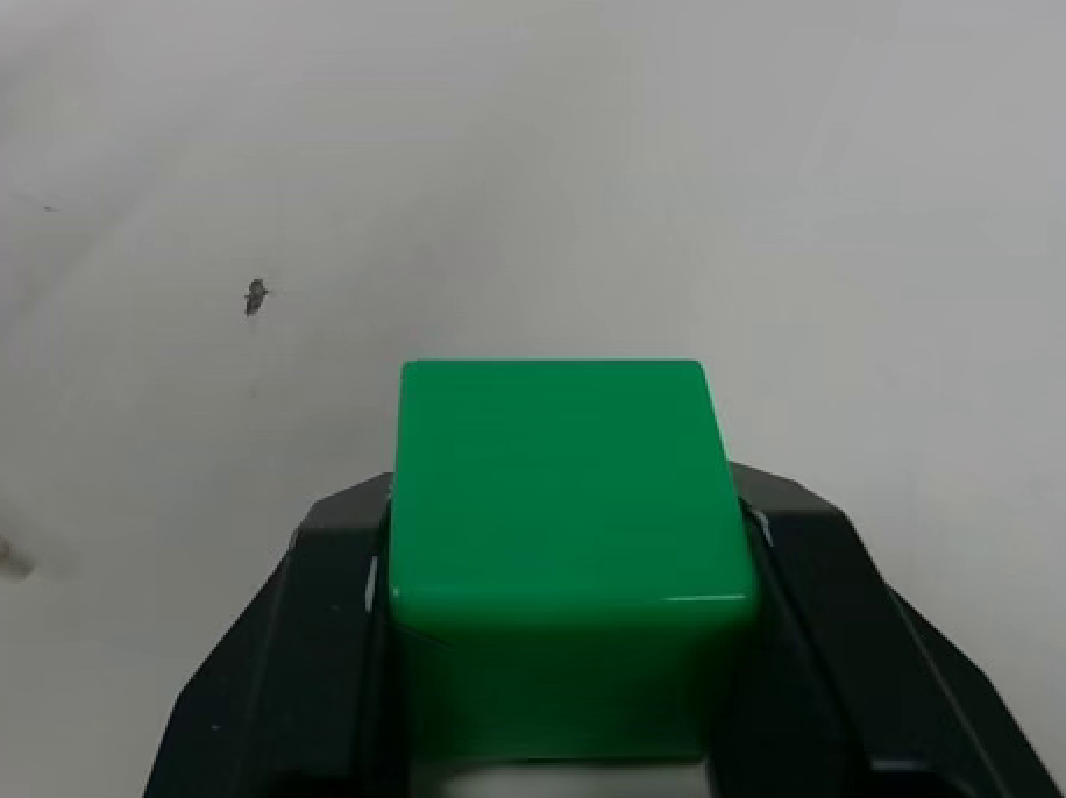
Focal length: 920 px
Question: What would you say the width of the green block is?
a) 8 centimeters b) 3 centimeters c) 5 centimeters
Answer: b) 3 centimeters

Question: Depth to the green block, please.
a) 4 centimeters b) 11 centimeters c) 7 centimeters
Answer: c) 7 centimeters

